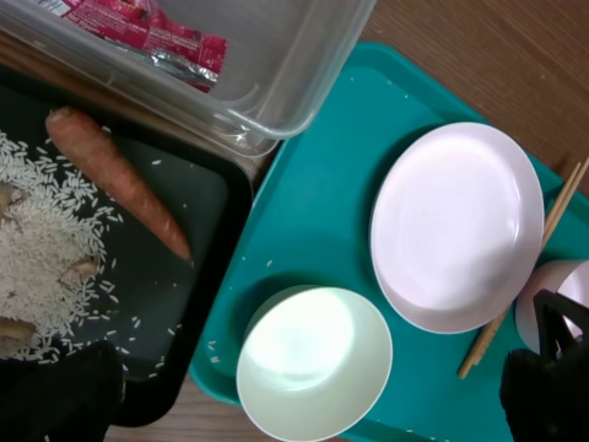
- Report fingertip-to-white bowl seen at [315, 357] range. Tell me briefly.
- The gap is 25.4cm.
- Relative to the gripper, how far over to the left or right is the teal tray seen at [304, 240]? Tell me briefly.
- Estimate: 0.6cm to the left.
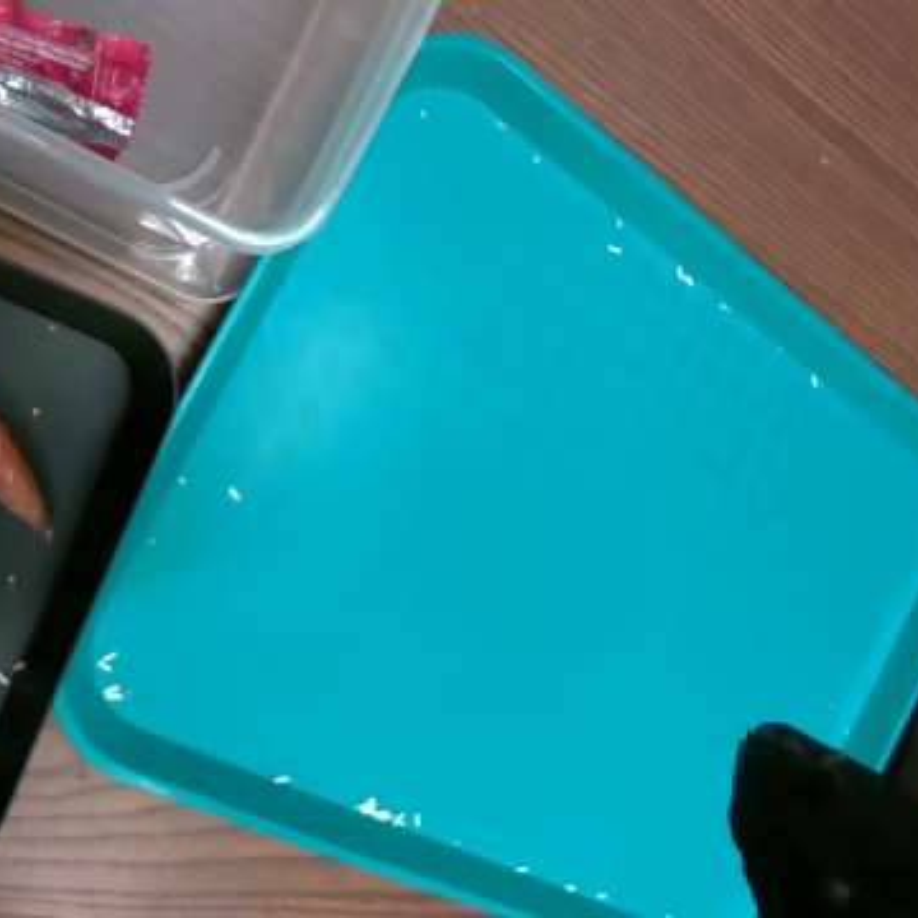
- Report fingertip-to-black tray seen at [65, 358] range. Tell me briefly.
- The gap is 22.0cm.
